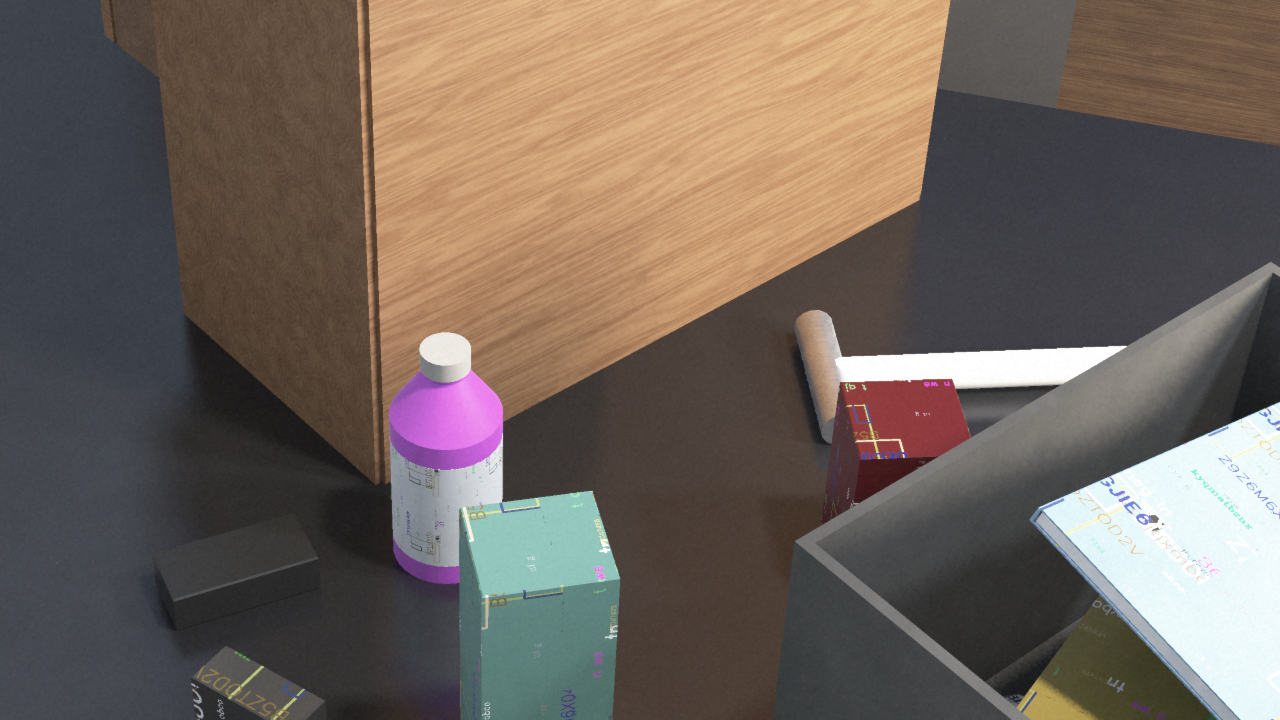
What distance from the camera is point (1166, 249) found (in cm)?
171.6

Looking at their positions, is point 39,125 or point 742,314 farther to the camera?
point 39,125

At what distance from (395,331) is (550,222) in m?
0.126

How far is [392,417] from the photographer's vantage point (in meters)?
1.363

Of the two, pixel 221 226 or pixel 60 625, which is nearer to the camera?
pixel 60 625

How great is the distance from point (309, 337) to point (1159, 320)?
61.1 cm

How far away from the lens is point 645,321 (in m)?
1.587

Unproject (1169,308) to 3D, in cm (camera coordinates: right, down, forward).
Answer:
(38.2, -3.7, 166.2)

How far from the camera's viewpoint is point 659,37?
143.8cm

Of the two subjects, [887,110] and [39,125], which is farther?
[39,125]

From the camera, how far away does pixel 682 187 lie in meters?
1.536

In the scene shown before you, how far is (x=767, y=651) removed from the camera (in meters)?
1.388

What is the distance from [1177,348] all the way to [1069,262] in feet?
1.311

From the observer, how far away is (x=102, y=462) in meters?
1.488

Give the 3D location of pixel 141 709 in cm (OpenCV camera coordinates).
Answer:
(-28.8, 20.2, 133.1)

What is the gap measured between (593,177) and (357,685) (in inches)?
13.96

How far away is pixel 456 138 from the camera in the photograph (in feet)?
4.456
